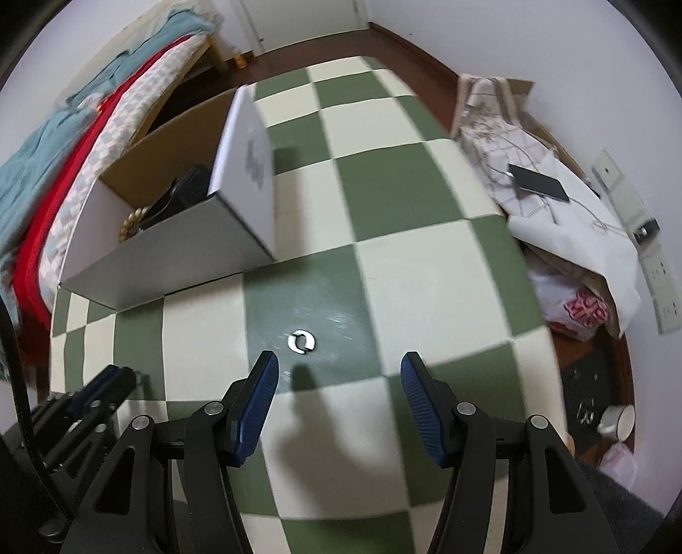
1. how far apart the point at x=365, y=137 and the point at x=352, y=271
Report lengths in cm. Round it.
12 cm
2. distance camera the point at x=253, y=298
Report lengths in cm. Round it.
16 cm
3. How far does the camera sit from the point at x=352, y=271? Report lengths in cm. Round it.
15 cm
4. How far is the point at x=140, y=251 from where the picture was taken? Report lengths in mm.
117 mm
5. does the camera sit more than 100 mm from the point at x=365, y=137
Yes
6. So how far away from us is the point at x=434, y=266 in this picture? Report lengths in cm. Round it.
15 cm
